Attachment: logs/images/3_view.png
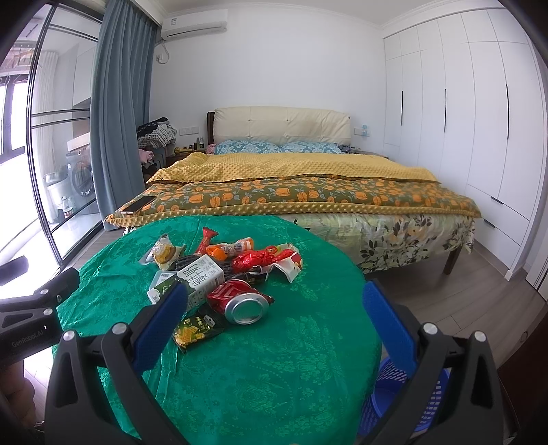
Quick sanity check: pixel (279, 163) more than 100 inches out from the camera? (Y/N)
N
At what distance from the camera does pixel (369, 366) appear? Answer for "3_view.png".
Approx. 8.8 inches
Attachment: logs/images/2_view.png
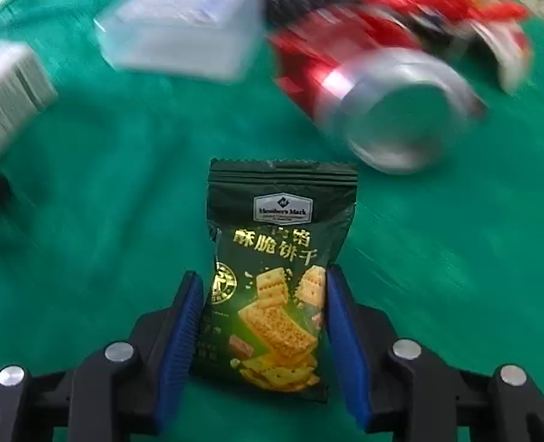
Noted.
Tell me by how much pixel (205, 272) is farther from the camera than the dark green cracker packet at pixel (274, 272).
Approx. 1.0 inches
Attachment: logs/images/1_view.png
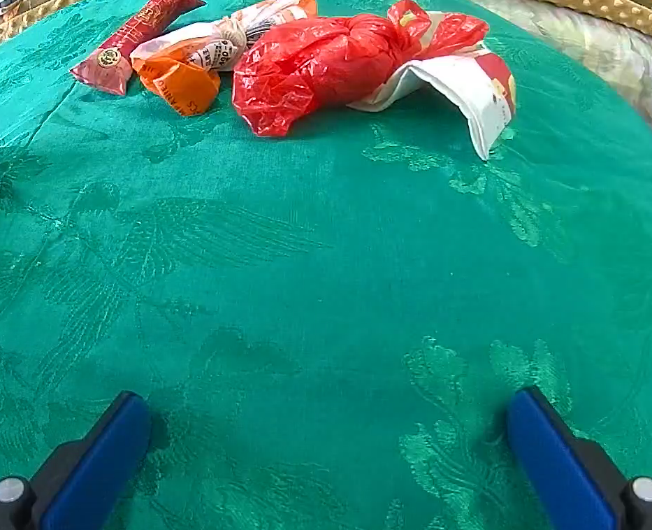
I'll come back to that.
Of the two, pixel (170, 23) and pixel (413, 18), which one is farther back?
Pixel (170, 23)
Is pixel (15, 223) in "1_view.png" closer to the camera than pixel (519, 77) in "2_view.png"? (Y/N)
Y
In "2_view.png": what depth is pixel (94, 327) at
Approx. 4.9 inches
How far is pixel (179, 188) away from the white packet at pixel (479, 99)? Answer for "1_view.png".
Approx. 5.1 inches
